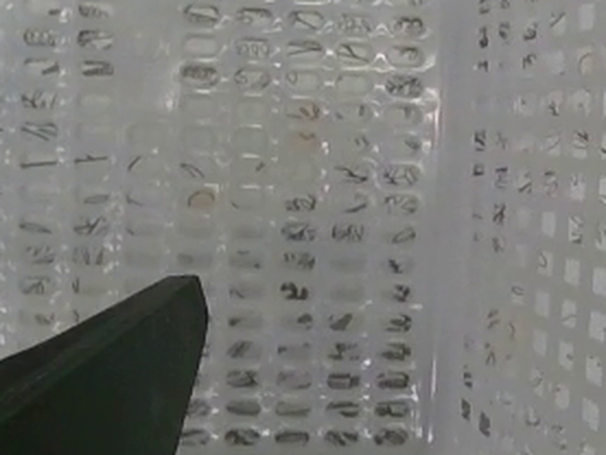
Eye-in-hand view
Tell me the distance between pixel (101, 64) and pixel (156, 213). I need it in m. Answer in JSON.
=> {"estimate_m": 0.049}
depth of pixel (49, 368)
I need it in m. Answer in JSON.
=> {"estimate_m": 0.107}
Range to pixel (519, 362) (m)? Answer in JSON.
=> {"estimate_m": 0.275}
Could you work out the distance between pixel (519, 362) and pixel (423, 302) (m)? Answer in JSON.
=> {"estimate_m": 0.037}
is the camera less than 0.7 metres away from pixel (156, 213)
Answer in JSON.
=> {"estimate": true}
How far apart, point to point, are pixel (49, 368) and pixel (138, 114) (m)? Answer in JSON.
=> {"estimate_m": 0.178}
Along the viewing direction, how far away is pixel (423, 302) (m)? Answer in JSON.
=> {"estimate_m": 0.279}
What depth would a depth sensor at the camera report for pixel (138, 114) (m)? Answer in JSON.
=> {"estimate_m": 0.276}
